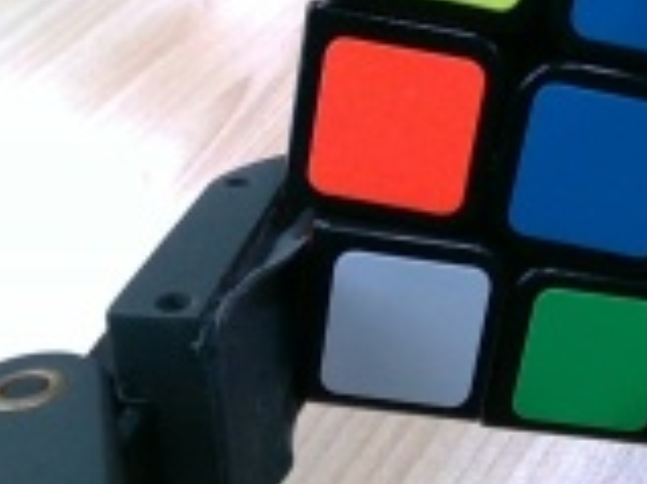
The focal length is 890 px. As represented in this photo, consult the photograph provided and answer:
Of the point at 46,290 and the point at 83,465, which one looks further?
the point at 46,290

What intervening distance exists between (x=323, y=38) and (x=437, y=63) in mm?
11

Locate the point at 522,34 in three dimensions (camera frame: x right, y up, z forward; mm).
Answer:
(19, 19, 80)

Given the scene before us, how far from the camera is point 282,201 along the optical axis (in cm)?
9.3

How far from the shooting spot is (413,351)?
9.1 cm

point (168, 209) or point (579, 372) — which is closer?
point (579, 372)

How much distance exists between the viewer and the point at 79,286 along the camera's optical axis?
0.27m

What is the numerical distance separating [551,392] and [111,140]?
0.848 feet

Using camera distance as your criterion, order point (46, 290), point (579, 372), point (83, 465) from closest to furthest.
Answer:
point (83, 465), point (579, 372), point (46, 290)

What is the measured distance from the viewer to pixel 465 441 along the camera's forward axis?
0.19 meters

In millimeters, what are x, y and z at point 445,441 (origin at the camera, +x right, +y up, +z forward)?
(27, -43, 190)

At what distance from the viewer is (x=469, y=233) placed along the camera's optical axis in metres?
0.09

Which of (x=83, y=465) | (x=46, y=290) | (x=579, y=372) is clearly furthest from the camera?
(x=46, y=290)

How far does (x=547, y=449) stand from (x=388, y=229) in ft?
0.35

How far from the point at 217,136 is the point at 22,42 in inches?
5.96

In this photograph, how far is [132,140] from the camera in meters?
0.32

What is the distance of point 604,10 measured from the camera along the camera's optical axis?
0.08 m

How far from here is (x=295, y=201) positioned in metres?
0.09

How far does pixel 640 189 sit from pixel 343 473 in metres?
0.13

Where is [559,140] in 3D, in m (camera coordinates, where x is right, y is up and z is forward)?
(0.023, 0.010, 0.082)

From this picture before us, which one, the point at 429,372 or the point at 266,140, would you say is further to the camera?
the point at 266,140

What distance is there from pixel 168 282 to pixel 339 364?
0.02m

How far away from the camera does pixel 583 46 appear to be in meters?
0.08
